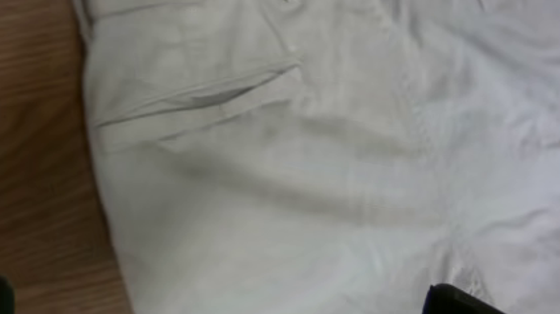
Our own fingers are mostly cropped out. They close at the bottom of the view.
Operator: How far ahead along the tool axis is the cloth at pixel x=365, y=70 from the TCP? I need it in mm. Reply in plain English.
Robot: The cloth at pixel x=365, y=70: 231 mm.
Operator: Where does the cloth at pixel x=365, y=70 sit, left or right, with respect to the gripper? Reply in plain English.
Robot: Hmm, right.
